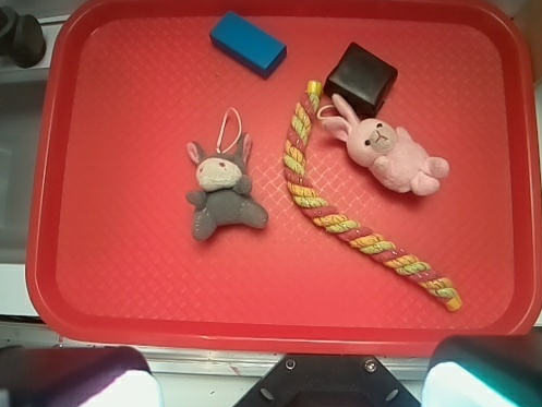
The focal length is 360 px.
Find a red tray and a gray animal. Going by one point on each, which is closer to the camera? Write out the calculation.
Red tray: pixel (67, 138), depth ≈ 30.0 cm
Gray animal: pixel (224, 189), depth ≈ 26.2 cm
Compare the depths: 26.2 < 30.0
Closer to the camera: gray animal
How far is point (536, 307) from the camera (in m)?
0.268
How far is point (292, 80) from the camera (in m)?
0.300
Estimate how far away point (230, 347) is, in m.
0.270
